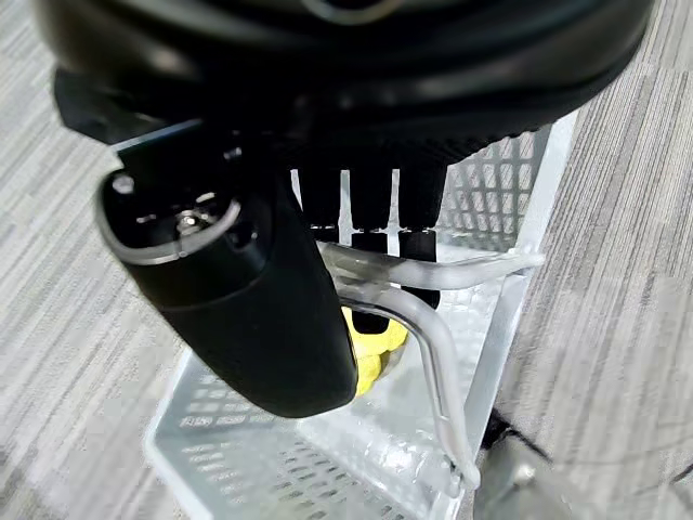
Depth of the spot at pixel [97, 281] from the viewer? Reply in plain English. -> I'd estimate 910 millimeters.
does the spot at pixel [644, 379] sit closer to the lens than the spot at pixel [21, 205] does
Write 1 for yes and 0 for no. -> 1
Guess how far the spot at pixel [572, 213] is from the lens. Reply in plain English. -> 641 millimeters or so.
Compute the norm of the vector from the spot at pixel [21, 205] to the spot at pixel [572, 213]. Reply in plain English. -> Roughly 1695 millimeters.
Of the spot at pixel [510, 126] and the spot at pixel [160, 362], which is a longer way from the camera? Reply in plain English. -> The spot at pixel [160, 362] is the farther one.
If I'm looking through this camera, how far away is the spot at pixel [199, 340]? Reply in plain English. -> 67 millimeters or so.
